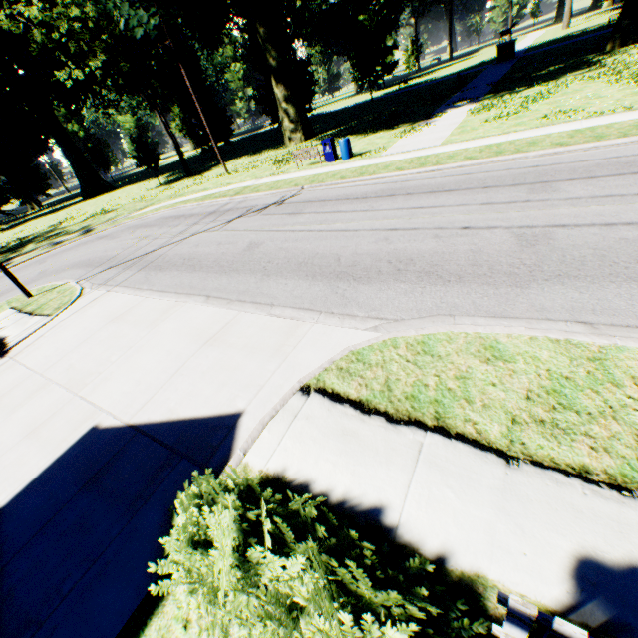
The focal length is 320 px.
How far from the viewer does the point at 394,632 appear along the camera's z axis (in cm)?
221

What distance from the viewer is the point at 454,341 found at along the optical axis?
482 cm

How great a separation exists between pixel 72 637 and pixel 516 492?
4.68 m

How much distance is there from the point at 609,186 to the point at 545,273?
3960mm

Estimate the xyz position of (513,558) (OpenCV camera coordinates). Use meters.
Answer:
(1.65, 2.03, 2.70)

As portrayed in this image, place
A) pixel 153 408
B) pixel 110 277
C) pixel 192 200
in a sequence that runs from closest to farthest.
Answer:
pixel 153 408
pixel 110 277
pixel 192 200

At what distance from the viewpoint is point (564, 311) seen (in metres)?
4.84

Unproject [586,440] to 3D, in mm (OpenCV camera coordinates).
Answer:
(2734, 1237, 3258)

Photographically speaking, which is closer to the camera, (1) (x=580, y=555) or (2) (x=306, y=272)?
(1) (x=580, y=555)

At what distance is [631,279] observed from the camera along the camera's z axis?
4.96 m

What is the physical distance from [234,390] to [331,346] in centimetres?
181

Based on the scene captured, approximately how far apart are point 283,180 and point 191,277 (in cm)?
1018

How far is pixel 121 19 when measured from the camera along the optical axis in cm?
2652

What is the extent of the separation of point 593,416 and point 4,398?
36.5 feet

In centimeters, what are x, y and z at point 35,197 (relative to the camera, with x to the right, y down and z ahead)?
(-5884, -2513, 6619)

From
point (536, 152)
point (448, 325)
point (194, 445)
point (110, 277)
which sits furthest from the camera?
point (110, 277)

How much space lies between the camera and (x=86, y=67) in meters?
28.5

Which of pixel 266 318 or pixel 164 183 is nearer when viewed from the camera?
pixel 266 318

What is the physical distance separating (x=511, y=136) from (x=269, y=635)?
628 inches

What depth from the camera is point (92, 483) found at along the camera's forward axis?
15.5ft

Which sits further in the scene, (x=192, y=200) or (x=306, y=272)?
(x=192, y=200)

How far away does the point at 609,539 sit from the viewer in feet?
8.63

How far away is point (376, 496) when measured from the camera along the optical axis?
3391 millimetres
